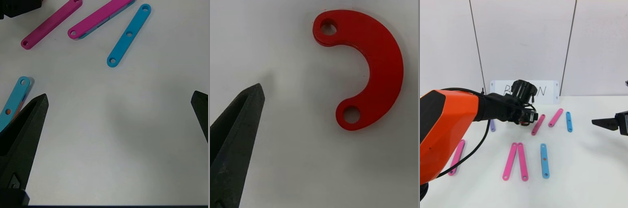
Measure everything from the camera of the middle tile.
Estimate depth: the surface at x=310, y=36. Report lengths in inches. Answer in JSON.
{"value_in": 6.2}
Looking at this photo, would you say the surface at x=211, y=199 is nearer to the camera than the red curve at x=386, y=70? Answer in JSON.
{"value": true}
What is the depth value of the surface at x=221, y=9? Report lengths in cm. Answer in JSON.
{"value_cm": 16.6}
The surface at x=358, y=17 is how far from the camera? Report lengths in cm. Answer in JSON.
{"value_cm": 15.0}
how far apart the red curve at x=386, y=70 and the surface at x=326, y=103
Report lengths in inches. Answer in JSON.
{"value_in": 1.6}
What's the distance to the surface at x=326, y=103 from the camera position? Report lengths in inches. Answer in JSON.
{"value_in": 6.0}
